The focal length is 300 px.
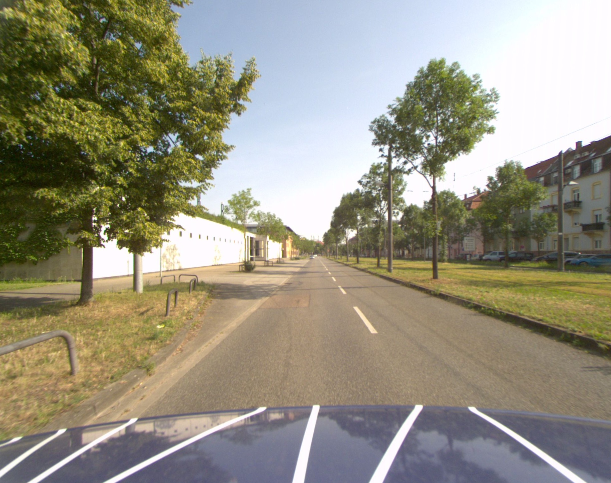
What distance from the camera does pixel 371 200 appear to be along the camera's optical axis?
78.5 feet

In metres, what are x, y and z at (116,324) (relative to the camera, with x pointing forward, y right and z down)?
(6.81, -4.15, 1.85)

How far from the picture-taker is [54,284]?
16452mm

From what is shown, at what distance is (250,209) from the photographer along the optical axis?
26.7m

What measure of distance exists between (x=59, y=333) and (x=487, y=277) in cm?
1779

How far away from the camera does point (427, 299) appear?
985 centimetres

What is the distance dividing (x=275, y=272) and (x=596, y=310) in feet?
74.2

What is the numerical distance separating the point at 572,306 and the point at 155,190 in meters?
11.0

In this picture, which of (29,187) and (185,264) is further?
(185,264)

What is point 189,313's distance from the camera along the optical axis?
7711 mm

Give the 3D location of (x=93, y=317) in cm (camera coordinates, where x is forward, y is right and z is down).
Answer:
(768, -523, 190)

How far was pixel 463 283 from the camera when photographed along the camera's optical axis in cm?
1277

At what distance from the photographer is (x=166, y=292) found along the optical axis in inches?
496

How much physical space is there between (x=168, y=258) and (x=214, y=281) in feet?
34.0

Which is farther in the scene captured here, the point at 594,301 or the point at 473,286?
the point at 473,286

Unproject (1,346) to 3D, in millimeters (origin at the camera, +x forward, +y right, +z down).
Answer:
(5363, -5214, 1821)

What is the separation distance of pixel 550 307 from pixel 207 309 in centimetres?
925

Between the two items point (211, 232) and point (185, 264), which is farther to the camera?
point (211, 232)

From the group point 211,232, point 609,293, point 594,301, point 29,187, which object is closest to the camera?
point 29,187

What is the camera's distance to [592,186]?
39766 mm

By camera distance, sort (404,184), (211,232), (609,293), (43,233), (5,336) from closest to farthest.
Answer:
(5,336) < (609,293) < (43,233) < (404,184) < (211,232)

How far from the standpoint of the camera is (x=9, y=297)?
38.5 feet

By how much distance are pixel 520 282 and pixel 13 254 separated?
25802mm
